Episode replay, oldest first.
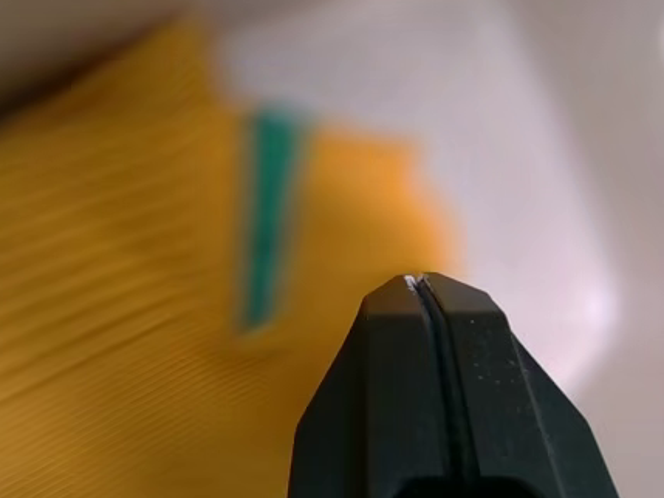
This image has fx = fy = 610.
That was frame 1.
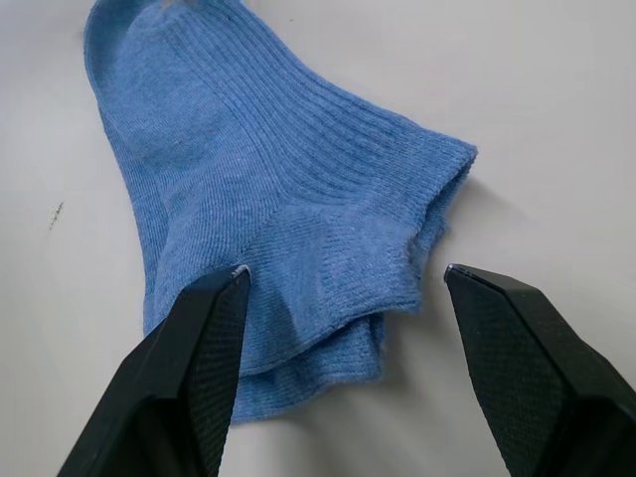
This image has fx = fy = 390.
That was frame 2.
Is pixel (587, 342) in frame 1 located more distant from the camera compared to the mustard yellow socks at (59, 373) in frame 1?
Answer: yes
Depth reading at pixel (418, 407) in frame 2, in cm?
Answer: Pixel (418, 407) in frame 2 sits about 9.5 cm away.
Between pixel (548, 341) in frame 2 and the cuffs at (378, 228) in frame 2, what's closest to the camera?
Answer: Pixel (548, 341) in frame 2, I think.
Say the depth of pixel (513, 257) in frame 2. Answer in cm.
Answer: I'd estimate 10.3 cm.
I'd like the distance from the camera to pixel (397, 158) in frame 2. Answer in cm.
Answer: It's roughly 11.6 cm from the lens.
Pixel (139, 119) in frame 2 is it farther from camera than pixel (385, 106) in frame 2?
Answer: yes
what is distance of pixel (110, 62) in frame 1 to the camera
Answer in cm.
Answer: Approximately 10.7 cm.
